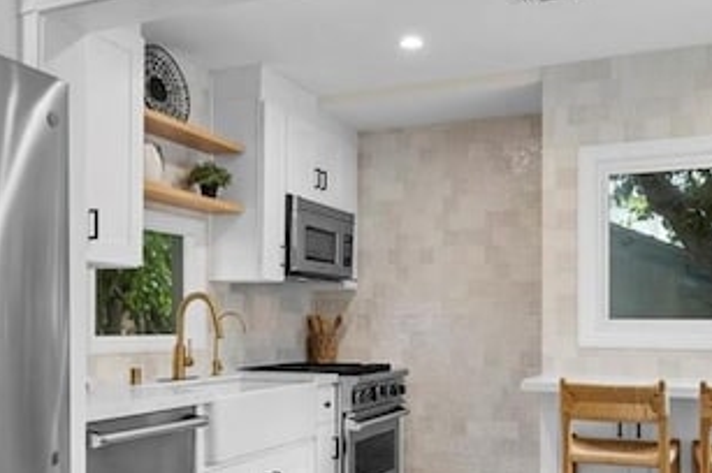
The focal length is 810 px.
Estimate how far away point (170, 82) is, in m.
3.844
